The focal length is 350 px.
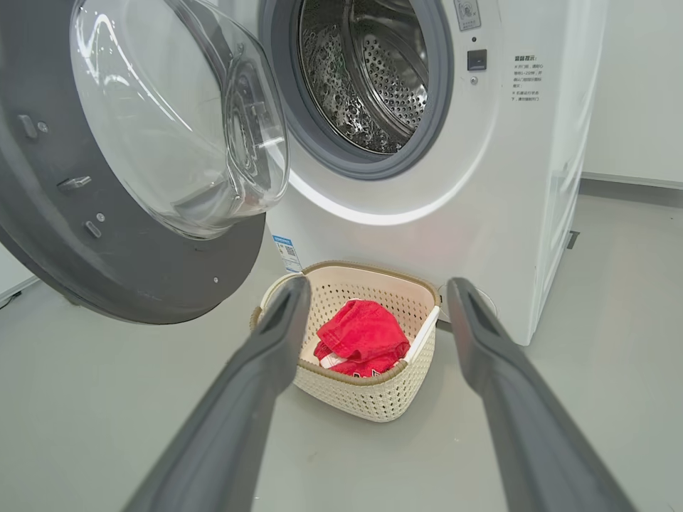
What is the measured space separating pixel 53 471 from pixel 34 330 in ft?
1.84

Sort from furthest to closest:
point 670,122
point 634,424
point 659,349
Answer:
1. point 670,122
2. point 659,349
3. point 634,424

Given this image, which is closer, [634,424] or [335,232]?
[634,424]

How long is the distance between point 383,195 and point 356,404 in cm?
32.6

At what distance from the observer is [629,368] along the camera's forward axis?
49.6 centimetres

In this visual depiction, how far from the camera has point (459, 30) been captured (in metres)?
0.39

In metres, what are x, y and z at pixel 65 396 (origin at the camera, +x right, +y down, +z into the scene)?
(-0.568, 0.288, 0.710)

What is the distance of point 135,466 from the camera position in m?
0.54

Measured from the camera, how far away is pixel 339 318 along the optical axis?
1.738 feet

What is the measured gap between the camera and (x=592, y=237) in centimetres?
78.9

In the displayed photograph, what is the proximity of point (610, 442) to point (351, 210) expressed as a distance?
51.4 centimetres

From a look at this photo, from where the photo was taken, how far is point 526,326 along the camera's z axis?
527 mm

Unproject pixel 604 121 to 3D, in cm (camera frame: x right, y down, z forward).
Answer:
(61.8, -31.8, 79.0)

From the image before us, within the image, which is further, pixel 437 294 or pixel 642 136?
pixel 642 136

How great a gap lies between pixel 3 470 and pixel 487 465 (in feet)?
2.66

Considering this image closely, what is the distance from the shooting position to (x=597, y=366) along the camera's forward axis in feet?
1.68

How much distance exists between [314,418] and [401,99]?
1.710ft

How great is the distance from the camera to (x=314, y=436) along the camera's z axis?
52.4cm

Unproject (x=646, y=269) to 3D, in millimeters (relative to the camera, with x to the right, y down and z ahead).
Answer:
(627, 25, 663)

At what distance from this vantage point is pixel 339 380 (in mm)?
462

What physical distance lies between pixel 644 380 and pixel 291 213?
2.181 ft

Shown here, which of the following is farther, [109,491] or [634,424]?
[109,491]

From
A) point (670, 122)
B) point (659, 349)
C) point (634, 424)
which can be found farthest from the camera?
point (670, 122)
